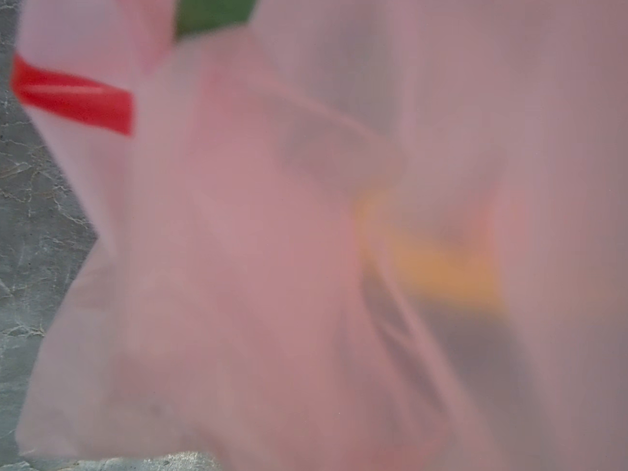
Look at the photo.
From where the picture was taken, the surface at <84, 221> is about 17.1 centimetres away.
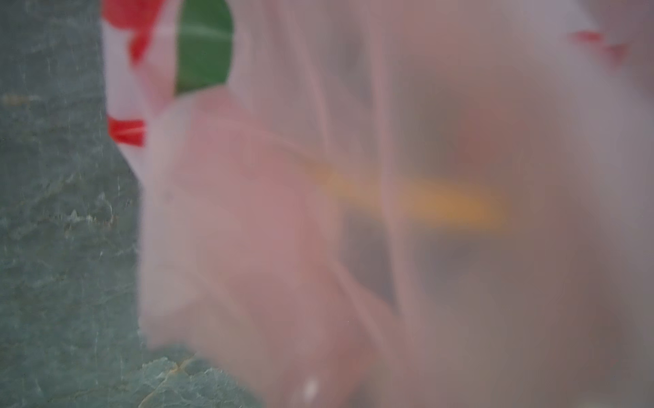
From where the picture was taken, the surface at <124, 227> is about 19.8 centimetres away.
